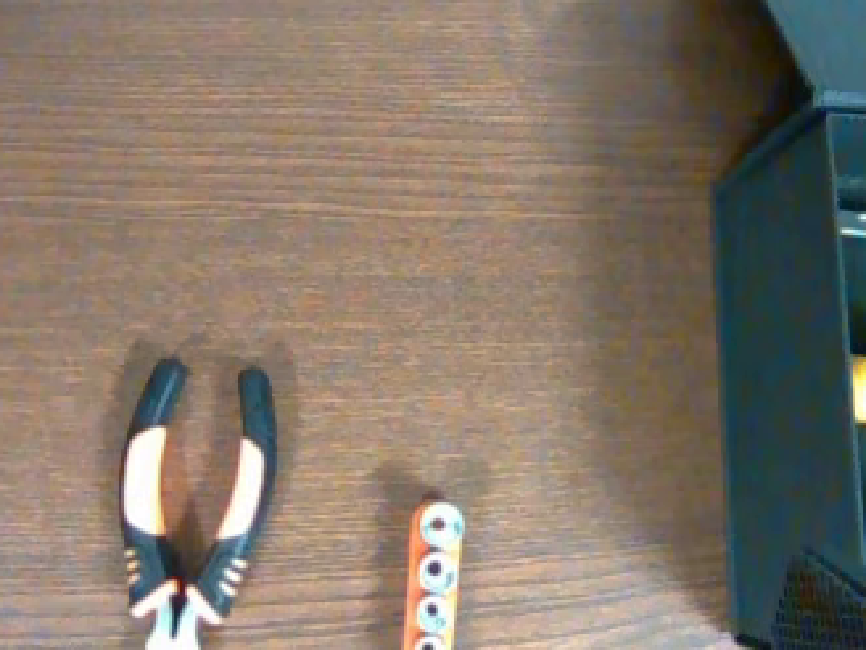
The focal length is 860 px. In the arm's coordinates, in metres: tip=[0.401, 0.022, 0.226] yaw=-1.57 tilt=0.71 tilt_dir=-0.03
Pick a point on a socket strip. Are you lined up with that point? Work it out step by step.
Socket strip: pixel (439, 524)
Where the gripper would land if lowered vertically: (359, 535)
Gap right in the image ≈ 0.029 m
Gap up in the image ≈ 0.005 m
Image right, in the arm's axes = (cos(yaw), sin(yaw)) = (cos(-1.57), sin(-1.57)) = (0.001, -1.000)
Image up, in the arm's axes = (-sin(yaw), cos(yaw)) = (1.000, 0.001)
Move = gap right × image right + gap up × image up = 0.029 × (0.001, -1.000) + 0.005 × (1.000, 0.001) = (0.005, -0.029) m
New position = tip + move = (0.401, 0.022) + (0.005, -0.029) = (0.406, -0.007) m
Distance to move = √(0.005² + (-0.029)²) = 0.029 m
Lined up (within 0.02 m)? 0.029 ≥ 0.02, so no
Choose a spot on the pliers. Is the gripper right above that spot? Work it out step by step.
Pliers: pixel (186, 603)
Where the gripper would land if lowered vertically: (359, 535)
Gap right in the image ≈ -0.061 m
Gap up in the image ≈ -0.023 m
Image right, in the arm's axes = (cos(yaw), sin(yaw)) = (cos(-1.57), sin(-1.57)) = (0.001, -1.000)
Image up, in the arm's axes = (-sin(yaw), cos(yaw)) = (1.000, 0.001)
Move = gap right × image right + gap up × image up = -0.061 × (0.001, -1.000) + (-0.023) × (1.000, 0.001) = (-0.023, 0.061) m
New position = tip + move = (0.401, 0.022) + (-0.023, 0.061) = (0.378, 0.083) m
Distance to move = √((-0.023)² + 0.061²) = 0.065 m
Lined up (within 0.02 m)? 0.065 ≥ 0.02, so no
